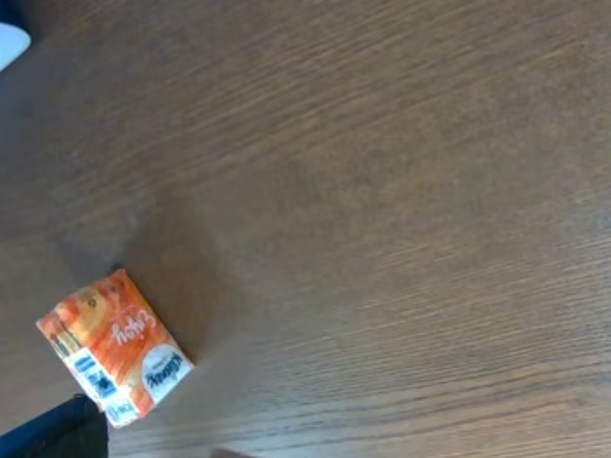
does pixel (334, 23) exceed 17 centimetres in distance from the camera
Yep.

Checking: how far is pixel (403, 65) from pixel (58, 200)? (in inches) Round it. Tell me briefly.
The distance of pixel (403, 65) from pixel (58, 200) is about 9 inches.

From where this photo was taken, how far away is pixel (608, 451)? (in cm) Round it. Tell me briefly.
Pixel (608, 451) appears at a camera distance of 27 centimetres.

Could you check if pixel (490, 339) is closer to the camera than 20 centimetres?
Nope.

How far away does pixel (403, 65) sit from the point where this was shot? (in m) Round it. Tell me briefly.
Pixel (403, 65) sits 0.26 metres from the camera.

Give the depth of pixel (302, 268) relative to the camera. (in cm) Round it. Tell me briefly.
Measured from the camera, pixel (302, 268) is 31 centimetres away.

